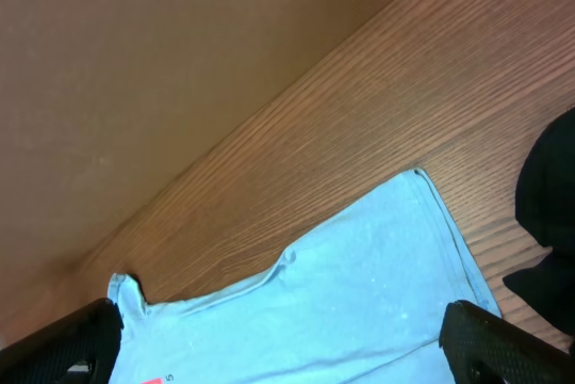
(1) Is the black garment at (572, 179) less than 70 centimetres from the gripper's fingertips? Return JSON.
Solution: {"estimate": true}
